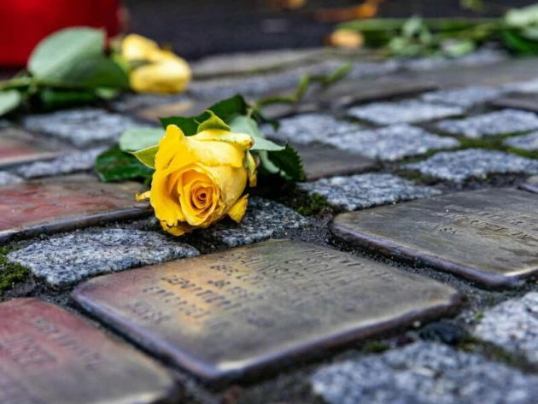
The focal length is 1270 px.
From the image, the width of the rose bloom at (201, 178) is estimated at 0.05 m.
